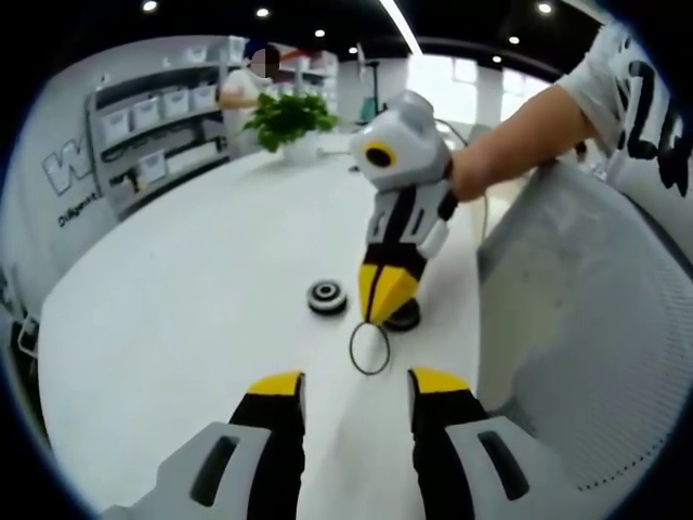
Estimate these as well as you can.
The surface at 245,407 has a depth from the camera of 7cm.
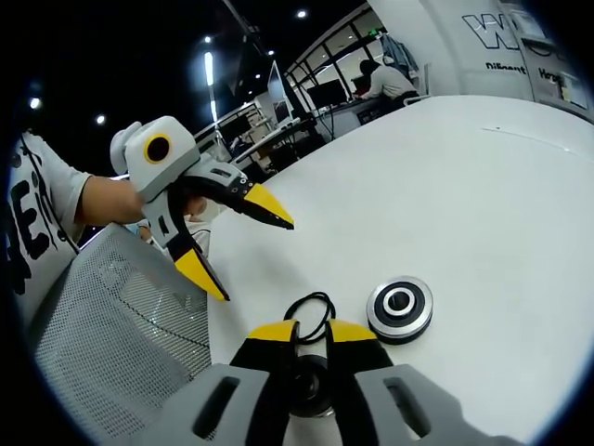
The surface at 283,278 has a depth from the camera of 20cm.
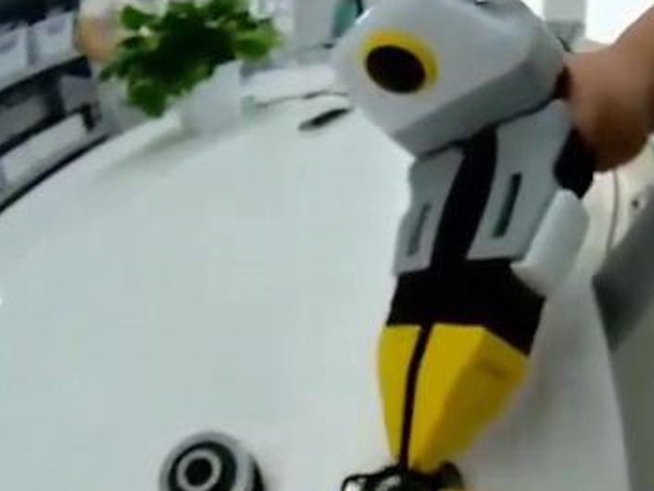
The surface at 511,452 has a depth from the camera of 13cm.
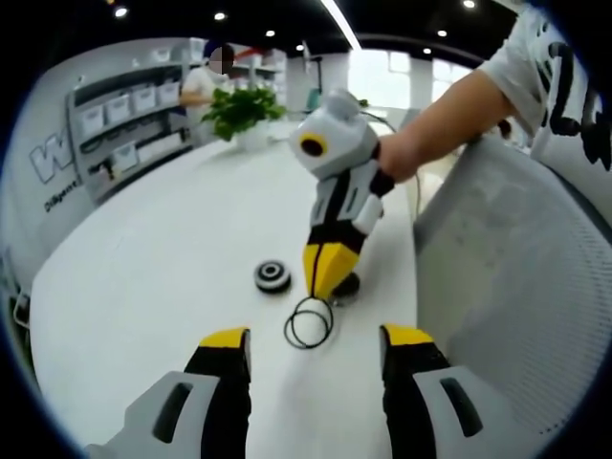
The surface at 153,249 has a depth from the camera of 29cm.
